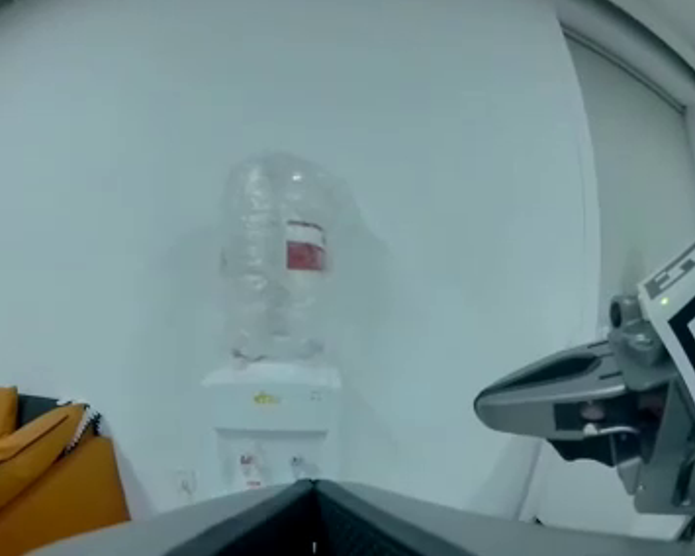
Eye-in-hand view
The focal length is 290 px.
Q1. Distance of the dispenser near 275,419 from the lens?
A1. Roughly 0.547 m.

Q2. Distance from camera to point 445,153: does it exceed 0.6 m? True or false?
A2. True.

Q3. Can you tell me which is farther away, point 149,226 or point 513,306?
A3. Point 513,306.

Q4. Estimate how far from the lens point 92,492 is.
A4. Roughly 0.572 m.

